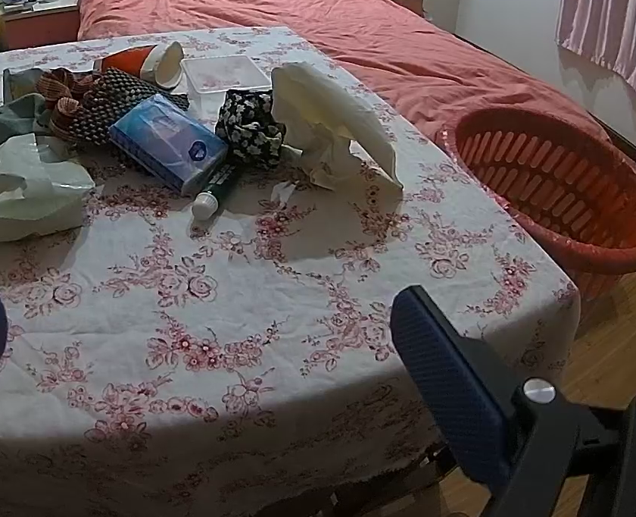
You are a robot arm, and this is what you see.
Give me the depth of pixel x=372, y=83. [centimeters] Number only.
117.0
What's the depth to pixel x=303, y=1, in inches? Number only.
71.9
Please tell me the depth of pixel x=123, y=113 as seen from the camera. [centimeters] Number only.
32.1
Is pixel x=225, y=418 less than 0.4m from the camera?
yes
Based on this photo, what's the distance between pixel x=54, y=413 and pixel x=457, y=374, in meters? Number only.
0.171
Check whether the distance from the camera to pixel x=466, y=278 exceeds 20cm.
yes
